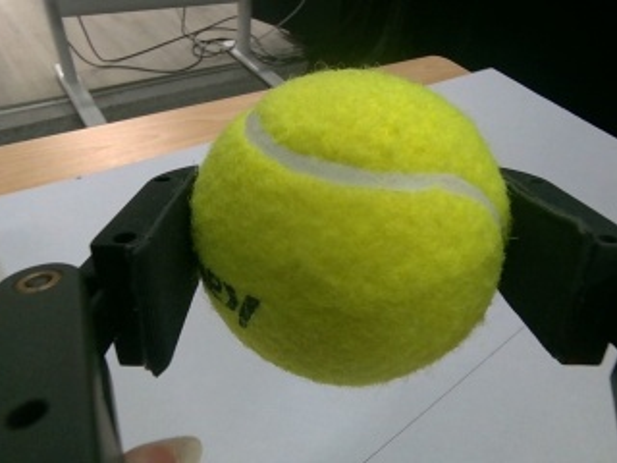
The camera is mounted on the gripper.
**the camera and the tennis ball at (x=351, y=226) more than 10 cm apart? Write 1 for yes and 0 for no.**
0

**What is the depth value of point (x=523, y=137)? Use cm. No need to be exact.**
I'd estimate 51 cm.

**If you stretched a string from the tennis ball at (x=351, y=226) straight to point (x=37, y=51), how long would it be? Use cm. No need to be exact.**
approx 234 cm

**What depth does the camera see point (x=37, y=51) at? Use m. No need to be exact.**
Looks like 1.89 m.

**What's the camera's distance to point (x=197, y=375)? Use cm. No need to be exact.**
Depth: 25 cm.

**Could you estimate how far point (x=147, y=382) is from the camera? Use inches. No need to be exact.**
I'd say 9 in.

